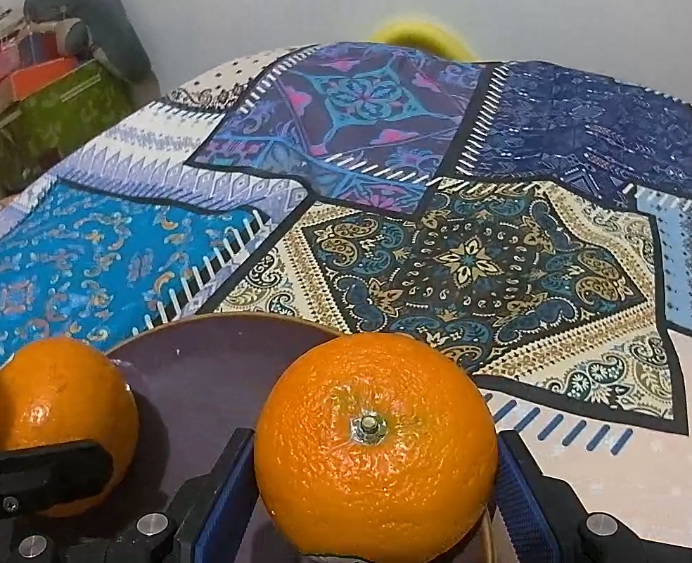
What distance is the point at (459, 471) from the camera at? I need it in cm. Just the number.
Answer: 8
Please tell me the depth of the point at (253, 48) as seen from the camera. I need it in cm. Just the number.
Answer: 117
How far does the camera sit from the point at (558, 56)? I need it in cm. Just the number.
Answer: 93
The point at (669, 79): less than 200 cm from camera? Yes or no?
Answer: Yes.
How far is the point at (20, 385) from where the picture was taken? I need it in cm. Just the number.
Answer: 11
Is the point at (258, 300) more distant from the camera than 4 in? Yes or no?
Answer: Yes.
